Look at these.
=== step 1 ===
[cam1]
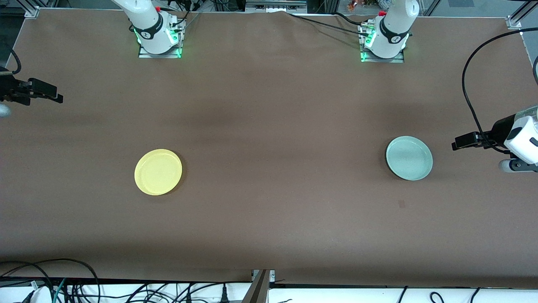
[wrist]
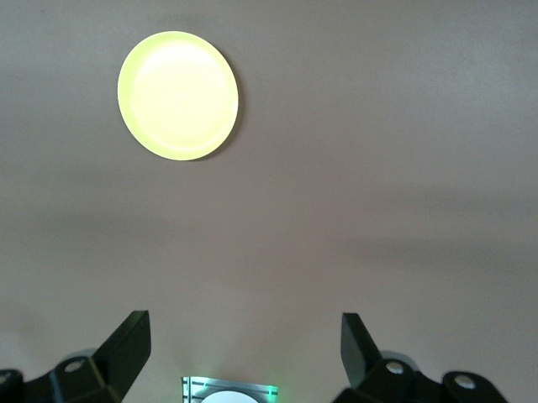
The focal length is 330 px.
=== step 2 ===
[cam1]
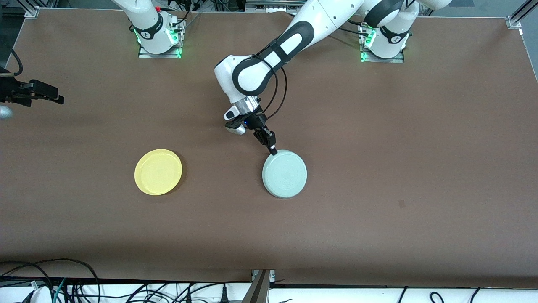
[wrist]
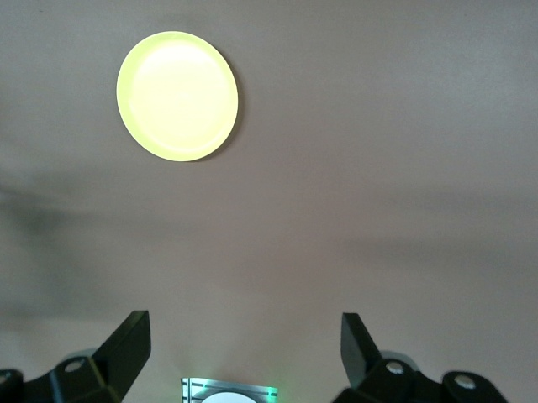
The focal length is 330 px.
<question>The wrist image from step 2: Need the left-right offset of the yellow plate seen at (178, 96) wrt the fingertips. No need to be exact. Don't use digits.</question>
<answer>left: thirteen centimetres</answer>
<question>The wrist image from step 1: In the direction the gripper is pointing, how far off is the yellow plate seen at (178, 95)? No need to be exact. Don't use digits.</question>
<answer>thirty-six centimetres</answer>
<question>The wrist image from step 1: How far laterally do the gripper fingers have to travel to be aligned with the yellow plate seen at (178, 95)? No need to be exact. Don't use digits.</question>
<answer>left: thirteen centimetres</answer>
